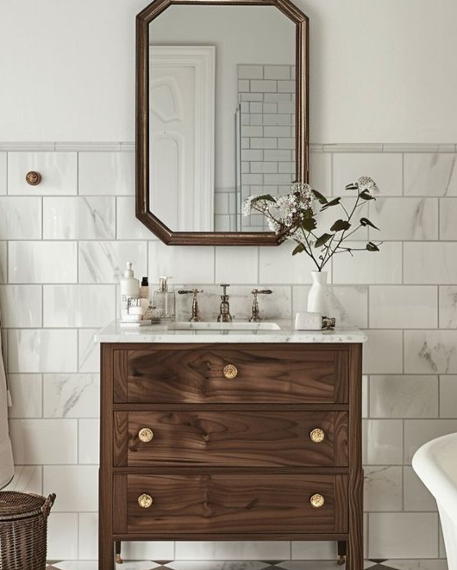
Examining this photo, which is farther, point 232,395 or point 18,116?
point 18,116

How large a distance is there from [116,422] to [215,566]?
0.87m

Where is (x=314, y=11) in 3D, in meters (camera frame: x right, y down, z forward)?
(0.32, -1.03, 3.10)

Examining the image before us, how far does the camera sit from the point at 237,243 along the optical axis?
10.0ft

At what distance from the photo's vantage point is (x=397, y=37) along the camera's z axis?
310cm

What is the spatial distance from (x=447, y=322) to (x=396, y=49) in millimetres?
1050

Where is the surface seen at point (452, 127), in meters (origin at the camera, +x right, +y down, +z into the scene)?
(0.85, -0.59, 3.11)

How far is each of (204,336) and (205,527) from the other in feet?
1.99

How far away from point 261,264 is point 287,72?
0.72 m

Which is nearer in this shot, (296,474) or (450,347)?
(296,474)

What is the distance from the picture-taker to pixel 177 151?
3.05m

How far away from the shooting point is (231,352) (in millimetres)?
2526

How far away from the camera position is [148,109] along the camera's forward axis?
9.98ft

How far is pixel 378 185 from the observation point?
3.10 meters

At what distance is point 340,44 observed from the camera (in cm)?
310

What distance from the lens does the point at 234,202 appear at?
10.00 feet

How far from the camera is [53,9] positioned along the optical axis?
3073 millimetres

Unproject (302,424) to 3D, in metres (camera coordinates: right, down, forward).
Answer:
(0.23, 0.44, 2.53)

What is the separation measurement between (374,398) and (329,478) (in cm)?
65

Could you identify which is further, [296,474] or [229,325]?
[229,325]

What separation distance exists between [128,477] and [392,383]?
3.72 feet
